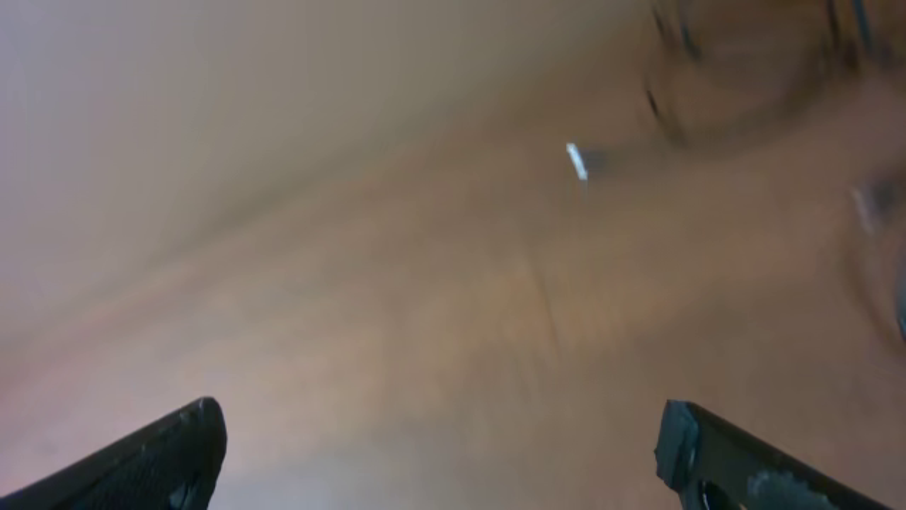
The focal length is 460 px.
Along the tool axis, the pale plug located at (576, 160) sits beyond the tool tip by 32.1 cm.
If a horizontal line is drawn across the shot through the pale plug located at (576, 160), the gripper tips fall below it.
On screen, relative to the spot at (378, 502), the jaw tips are higher.
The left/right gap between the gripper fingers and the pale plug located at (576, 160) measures 10.8 cm right.
